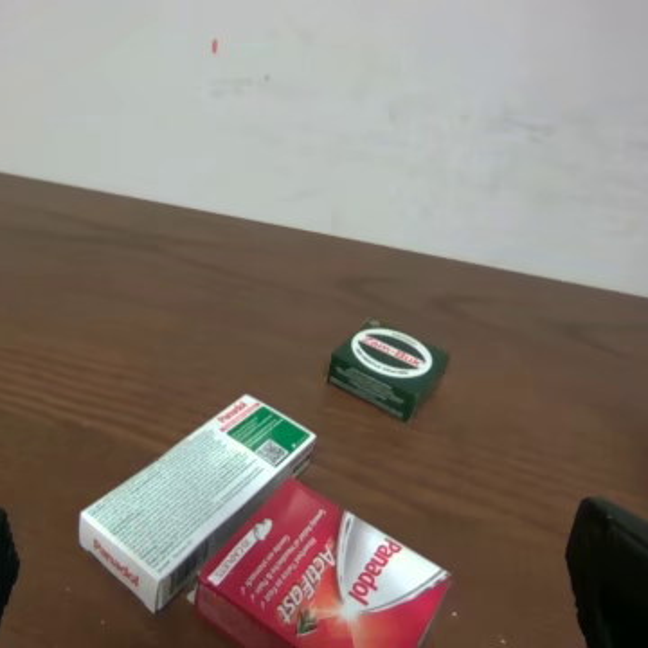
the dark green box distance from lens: 15 in
